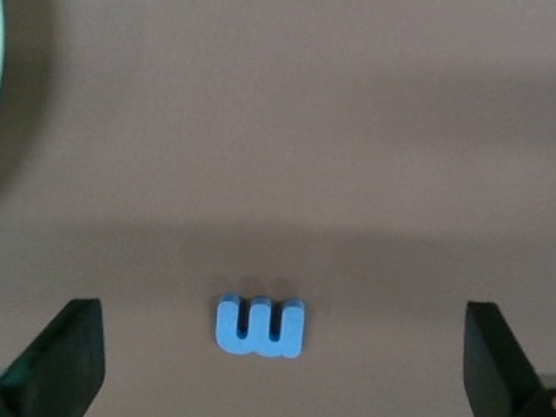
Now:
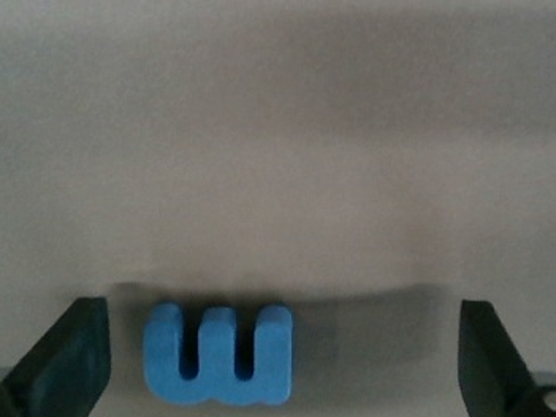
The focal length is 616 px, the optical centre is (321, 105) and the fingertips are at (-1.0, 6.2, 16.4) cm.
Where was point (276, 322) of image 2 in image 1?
[296, 307]
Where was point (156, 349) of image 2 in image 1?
[224, 316]
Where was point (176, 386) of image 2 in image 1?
[234, 341]
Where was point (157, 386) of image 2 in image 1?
[222, 340]
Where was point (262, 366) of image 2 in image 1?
[286, 333]
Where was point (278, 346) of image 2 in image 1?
[296, 321]
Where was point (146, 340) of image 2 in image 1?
[219, 310]
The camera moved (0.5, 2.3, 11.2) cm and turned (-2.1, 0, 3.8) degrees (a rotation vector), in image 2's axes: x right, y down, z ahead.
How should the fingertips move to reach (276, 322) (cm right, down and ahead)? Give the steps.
Same point in image 1: (296, 307)
Lens distortion: small
With the camera's turn undone = (296, 307) rotated by (2.1, 0, -3.8) degrees = (309, 283)
Shift in y = 283 - 322 = -39 px
Pixels from centre = 283 - 105 = 178 px
Depth = (focal length × move down - pixels from centre × move ahead) / shift = (616 × 2.3 - 178 × 11.2) / (-39) = (1416.8 - 1993.6) / (-39) = -576.8 / (-39) = 14.8 cm
Right of the camera = (x - centre x) × depth / focal length = (276 - 321) × 14.8 / 616 = -1.1 cm
Down from the camera = (y - centre y) × depth / focal length = (322 - 105) × 14.8 / 616 = 5.2 cm
Offset = (right, down, depth) - fingertips = (-1.1, 5.2, 14.8) - (-1.0, 6.2, 16.4) = (-0.1, -1.0, -1.6) cm
Would the fingertips close on that exact spot? maybe
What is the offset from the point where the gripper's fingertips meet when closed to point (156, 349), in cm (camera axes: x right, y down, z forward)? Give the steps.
Same point in image 1: (224, 316)
Lens distortion: small
With the camera's turn undone = (224, 316) rotated by (2.1, 0, -3.8) degrees = (238, 297)
Shift in x = 238 - 156 = 82 px
Pixels from centre = 238 - 321 = -83 px
Depth = (focal length × move right - pixels from centre × move ahead) / shift = (616 × 0.5 - (-83) × 11.2) / 82 = (308 - (-929.6)) / 82 = 1237.6 / 82 = 15.1 cm
Right of the camera = (x - centre x) × depth / focal length = (156 - 321) × 15.1 / 616 = -4.0 cm
Down from the camera = (y - centre y) × depth / focal length = (349 - 105) × 15.1 / 616 = 6.0 cm
Offset = (right, down, depth) - fingertips = (-4.0, 6.0, 15.1) - (-1.0, 6.2, 16.4) = (-3.0, -0.2, -1.3) cm
Would the fingertips close on that exact spot? maybe
